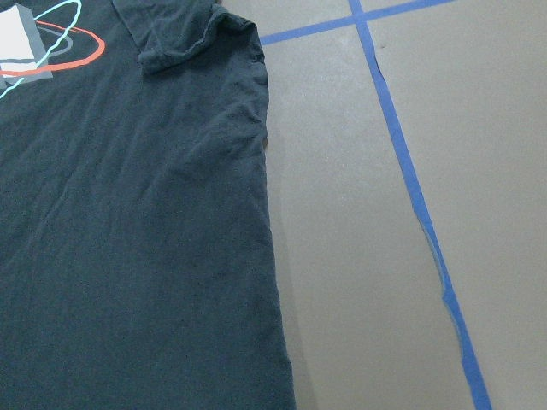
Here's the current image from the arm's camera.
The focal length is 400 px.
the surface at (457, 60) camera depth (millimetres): 332
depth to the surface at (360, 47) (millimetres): 349
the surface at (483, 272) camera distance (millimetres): 270
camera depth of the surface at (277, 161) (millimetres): 321
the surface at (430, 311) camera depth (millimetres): 265
